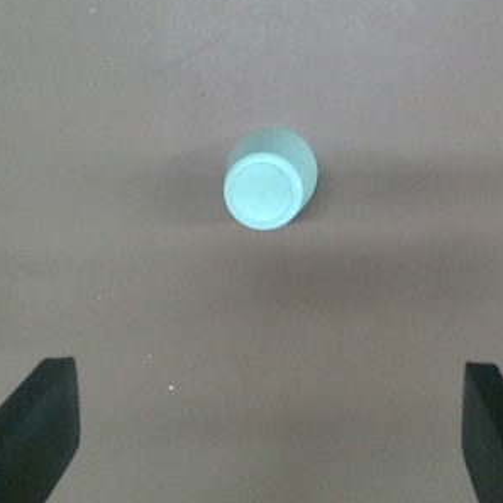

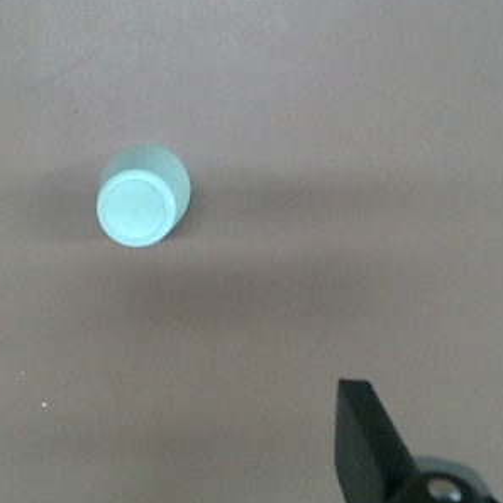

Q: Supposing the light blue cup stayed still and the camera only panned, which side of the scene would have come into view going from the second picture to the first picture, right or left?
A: left
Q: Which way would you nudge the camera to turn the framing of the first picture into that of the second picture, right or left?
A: right
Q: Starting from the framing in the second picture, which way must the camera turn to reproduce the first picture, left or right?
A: left
